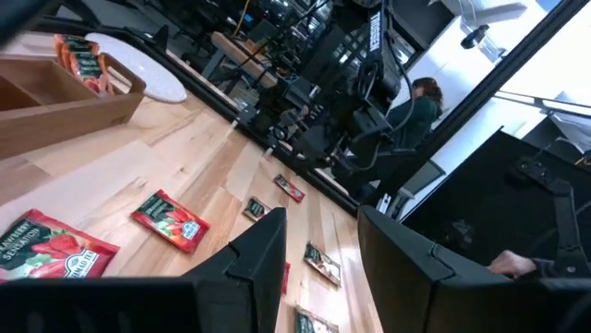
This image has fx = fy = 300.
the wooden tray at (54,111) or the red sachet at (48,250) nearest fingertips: the red sachet
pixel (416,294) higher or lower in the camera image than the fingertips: lower
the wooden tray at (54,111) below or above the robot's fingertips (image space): above
